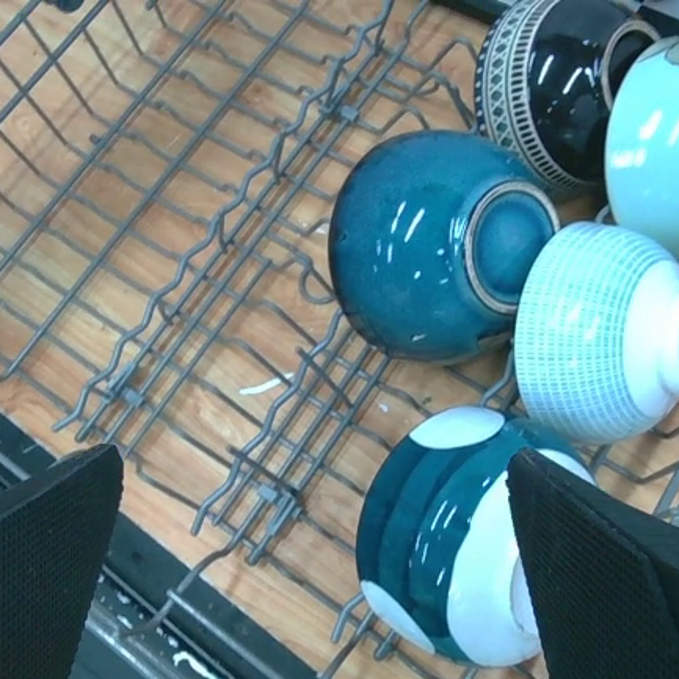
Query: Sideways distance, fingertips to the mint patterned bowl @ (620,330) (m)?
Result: Right 0.125 meters.
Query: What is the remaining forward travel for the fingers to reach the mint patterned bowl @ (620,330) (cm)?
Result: 11.7 centimeters.
